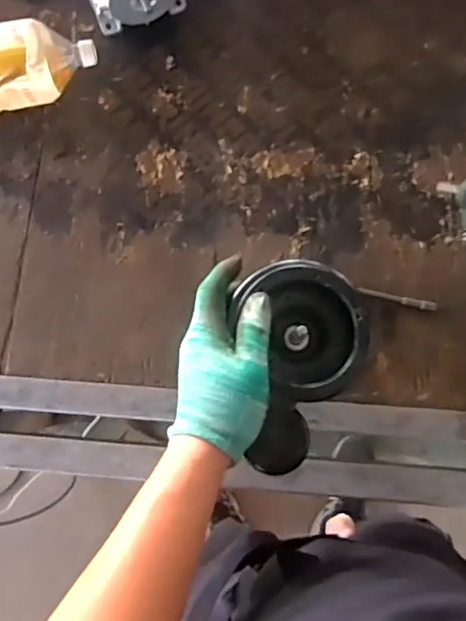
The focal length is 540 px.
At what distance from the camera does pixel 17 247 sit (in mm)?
643

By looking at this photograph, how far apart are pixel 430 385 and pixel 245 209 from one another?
29.3 cm

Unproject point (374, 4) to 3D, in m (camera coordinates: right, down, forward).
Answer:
(0.194, -0.420, 0.708)

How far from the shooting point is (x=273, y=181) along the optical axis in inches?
26.06

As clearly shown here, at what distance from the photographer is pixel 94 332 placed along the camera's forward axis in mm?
631

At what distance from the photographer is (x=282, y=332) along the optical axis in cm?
51.1

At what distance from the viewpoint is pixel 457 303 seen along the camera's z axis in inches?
25.25

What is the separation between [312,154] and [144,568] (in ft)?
1.624

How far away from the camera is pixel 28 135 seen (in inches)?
26.12

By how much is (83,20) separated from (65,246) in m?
0.317

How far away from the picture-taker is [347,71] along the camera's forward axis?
0.687m

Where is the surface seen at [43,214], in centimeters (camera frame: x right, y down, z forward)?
(-23.5, -11.9, 65.0)

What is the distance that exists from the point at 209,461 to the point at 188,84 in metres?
0.491

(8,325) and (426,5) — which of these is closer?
(8,325)

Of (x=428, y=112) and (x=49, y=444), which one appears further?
(x=428, y=112)

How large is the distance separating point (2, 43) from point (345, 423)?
62.3 centimetres

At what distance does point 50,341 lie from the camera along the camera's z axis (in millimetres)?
629

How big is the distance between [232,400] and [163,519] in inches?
3.58

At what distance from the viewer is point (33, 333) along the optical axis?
24.82 inches

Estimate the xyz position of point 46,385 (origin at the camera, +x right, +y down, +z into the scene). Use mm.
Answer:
(-211, 83, 615)
